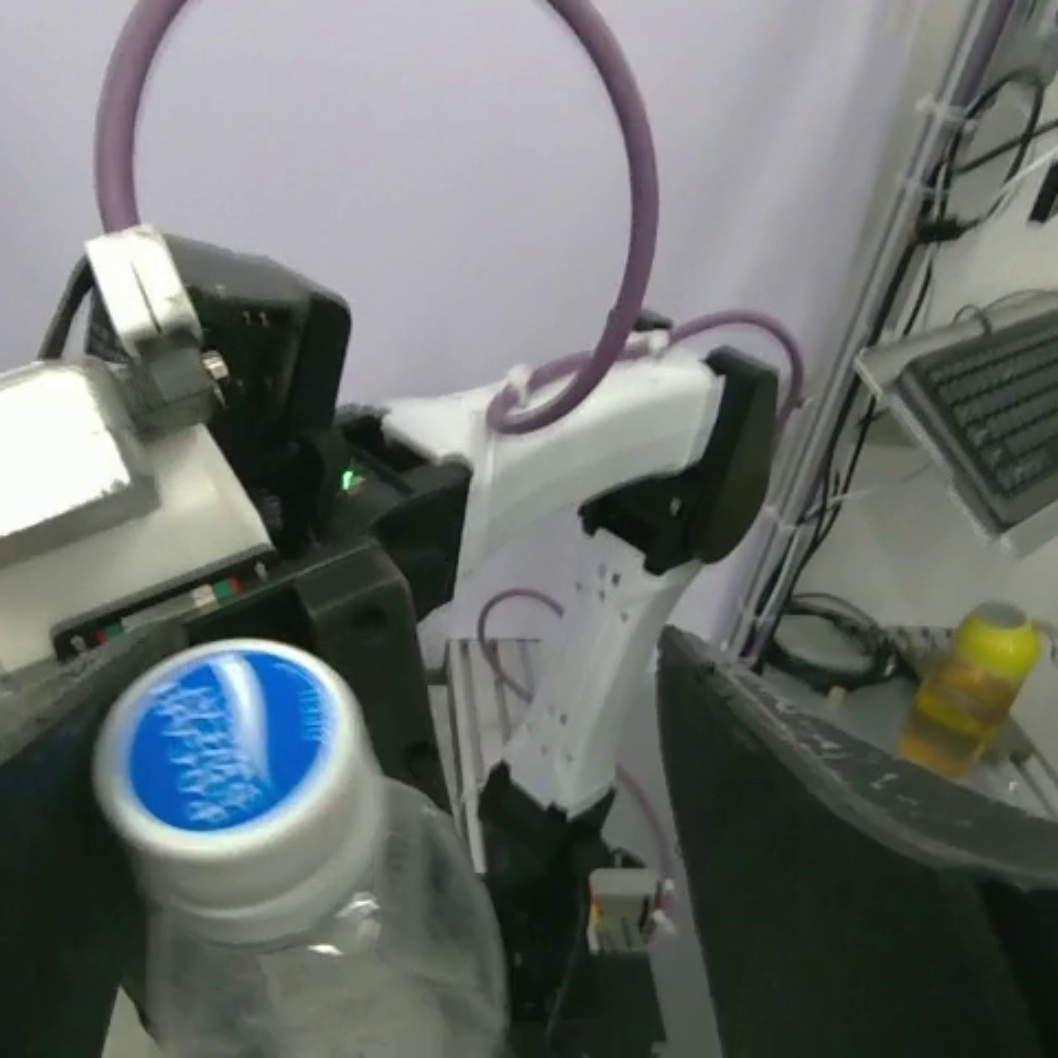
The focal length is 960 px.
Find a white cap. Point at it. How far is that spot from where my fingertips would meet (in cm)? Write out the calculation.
Where the fingertips would meet: pixel (421, 647), depth ≈ 14.9 cm
White cap: pixel (239, 783), depth ≈ 10.6 cm
Forward = object depth - fingertip depth = 10.6 - 14.9 = -4.3 cm
Right of the fingertips ≈ -1.9 cm
Down from the fingertips ≈ 1.0 cm
Total distance = √(forward² + right² + down²) = √((-4.3)² + (-1.9)² + 1.0²) = 4.8 cm
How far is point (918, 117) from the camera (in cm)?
69.1
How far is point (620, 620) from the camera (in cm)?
55.2
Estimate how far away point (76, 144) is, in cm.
66.6
